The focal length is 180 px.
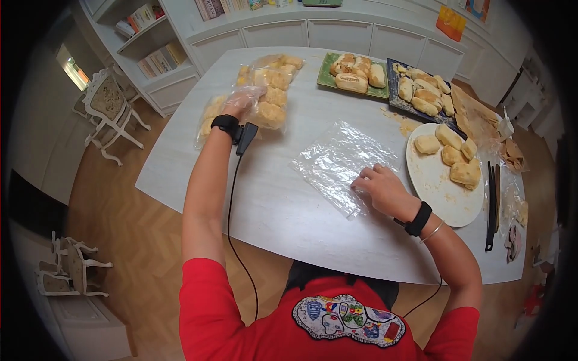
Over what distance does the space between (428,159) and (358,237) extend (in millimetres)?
293

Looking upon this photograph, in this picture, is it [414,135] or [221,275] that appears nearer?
[221,275]

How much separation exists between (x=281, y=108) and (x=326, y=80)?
242 mm

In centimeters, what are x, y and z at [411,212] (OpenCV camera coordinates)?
(20.5, 5.2, 25.7)

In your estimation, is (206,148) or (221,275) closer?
(221,275)

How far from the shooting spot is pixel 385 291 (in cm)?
46.1

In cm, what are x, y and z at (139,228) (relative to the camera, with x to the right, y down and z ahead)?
(-151.0, 46.8, 136.0)

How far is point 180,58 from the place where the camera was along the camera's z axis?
1.218 metres

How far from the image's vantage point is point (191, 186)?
0.269m

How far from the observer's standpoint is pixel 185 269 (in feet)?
0.655

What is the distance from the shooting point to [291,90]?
54.7 cm

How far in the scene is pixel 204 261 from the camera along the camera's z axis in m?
0.203

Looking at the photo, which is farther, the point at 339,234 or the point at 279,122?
the point at 279,122

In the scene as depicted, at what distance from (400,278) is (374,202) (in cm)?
19.2

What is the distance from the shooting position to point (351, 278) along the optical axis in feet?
1.454

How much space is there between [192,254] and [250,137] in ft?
0.832

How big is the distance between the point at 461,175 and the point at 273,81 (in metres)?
0.555

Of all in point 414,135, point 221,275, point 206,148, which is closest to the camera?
point 221,275

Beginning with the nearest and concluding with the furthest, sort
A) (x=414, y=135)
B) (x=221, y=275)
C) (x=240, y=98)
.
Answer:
1. (x=221, y=275)
2. (x=240, y=98)
3. (x=414, y=135)

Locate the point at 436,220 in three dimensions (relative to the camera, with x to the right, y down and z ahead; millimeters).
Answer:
(250, 66, 234)

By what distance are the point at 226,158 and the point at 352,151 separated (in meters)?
0.296

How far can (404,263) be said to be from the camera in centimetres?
32.2

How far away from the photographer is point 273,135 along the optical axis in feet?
1.547
